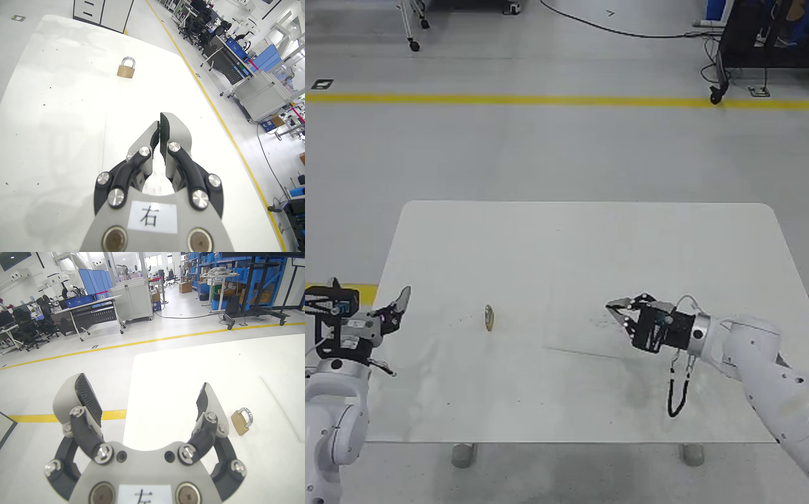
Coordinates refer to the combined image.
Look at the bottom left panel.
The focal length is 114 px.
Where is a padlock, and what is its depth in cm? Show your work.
Position in the image: (242, 423)
Opposite edges: (238, 410), (248, 430)
Span in pixels = √((248 - 238)² + (430 - 410)²) = 22 px
Physical span ≈ 4.3 cm
Distance from the camera = focal length × physical span / span in pixels = 114 × 4.3 / 22 = 22.3 cm
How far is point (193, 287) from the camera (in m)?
4.881
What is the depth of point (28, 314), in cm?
295.2
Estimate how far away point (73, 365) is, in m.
2.038
